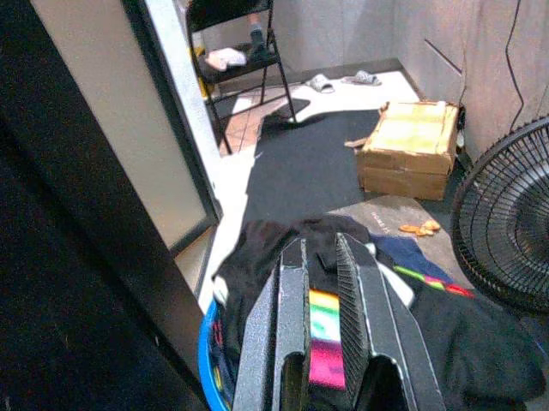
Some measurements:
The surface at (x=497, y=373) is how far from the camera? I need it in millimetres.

~285 mm

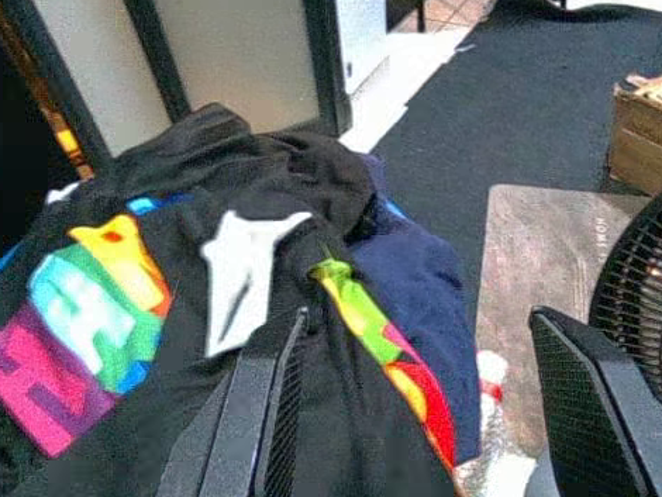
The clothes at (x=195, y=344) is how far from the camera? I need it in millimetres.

~261 mm

